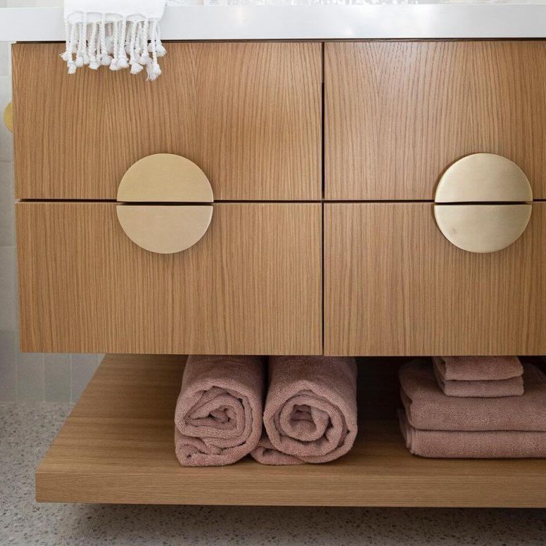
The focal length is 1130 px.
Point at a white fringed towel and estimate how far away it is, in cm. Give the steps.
Position in the image: (115, 31)
Opposite edges: (66, 32), (160, 29)
Size in the image = √((160 − 66)² + (32 − 29)²) = 94 px
Physical size ≈ 14.2 cm
Distance from the camera = focal length × physical size ÷ size in the image = 1130 × 14.2 ÷ 94 = 170.7 cm
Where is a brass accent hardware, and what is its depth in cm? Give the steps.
Position in the image: (483, 202)
Opposite edges: (455, 245), (511, 161)
Size in the image = √((511 − 455)² + (245 − 161)²) = 101 px
Physical size ≈ 15.3 cm
Distance from the camera = focal length × physical size ÷ size in the image = 1130 × 15.3 ÷ 101 = 171.2 cm
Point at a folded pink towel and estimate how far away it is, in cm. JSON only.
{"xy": [481, 410], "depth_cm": 182.8}
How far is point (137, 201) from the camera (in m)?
1.74
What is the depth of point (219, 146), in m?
1.74
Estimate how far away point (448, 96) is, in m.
1.73
